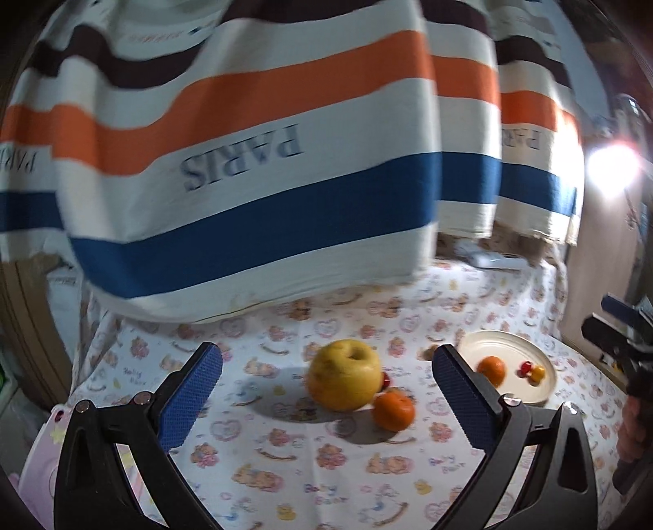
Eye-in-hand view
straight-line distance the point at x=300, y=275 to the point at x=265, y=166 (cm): 11.4
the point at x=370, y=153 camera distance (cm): 20.9
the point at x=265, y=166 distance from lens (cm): 22.4
